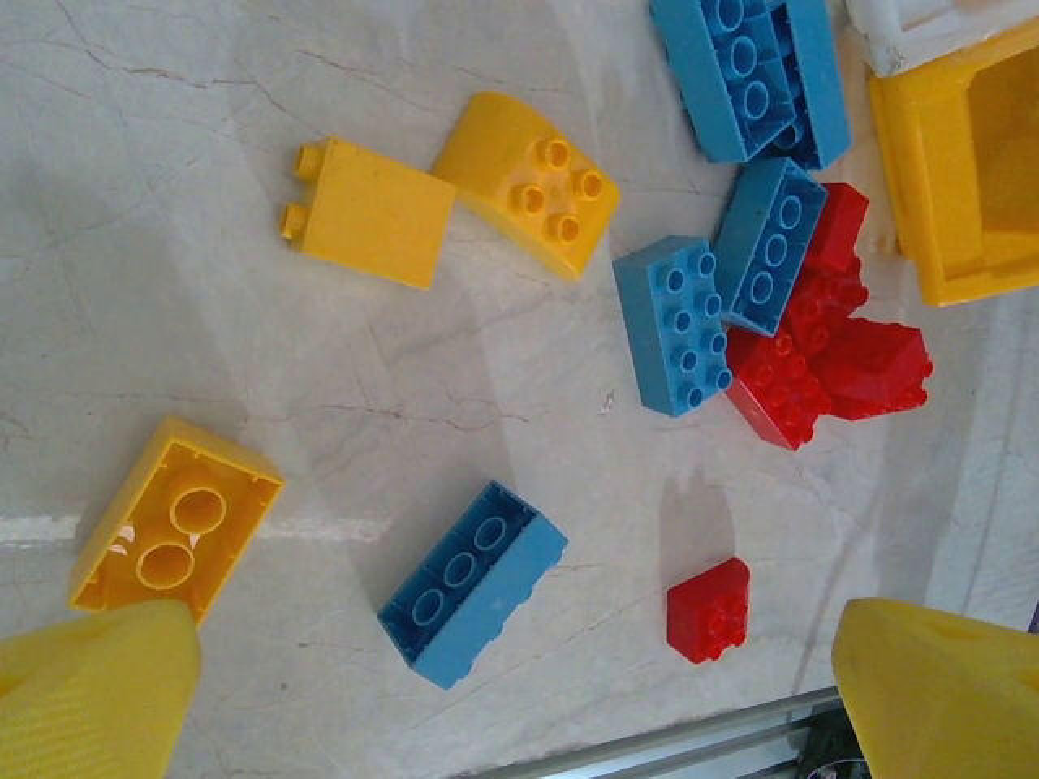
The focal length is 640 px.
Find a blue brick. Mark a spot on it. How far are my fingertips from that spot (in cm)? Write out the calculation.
Where the fingertips would meet: pixel (515, 632), depth ≈ 9.3 cm
Blue brick: pixel (452, 607), depth ≈ 21.5 cm
Forward = object depth − fingertip depth = 21.5 − 9.3 = 12.2 cm
Right of the fingertips ≈ -2.0 cm
Down from the fingertips ≈ 3.8 cm
Distance = √(forward² + right² + down²) = √(12.2² + (-2.0)² + 3.8²) = 12.9 cm
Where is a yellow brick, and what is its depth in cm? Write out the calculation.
Pixel: (174, 531)
Opposite edges: (113, 499), (232, 570)
Size in the image = √((232 − 113)² + (570 − 499)²) = 139 px
Physical size ≈ 3.4 cm
Depth = focal length × physical size ÷ size in the image = 640 × 3.4 ÷ 139 = 15.7 cm
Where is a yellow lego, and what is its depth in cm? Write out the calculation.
Pixel: (525, 179)
Opposite edges: (456, 125), (601, 233)
Size in the image = √((601 − 456)² + (233 − 125)²) = 181 px
Physical size ≈ 5.8 cm
Depth = focal length × physical size ÷ size in the image = 640 × 5.8 ÷ 181 = 20.5 cm
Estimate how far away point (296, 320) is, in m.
0.185
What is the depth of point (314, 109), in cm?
17.4
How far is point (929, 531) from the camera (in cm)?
43.9
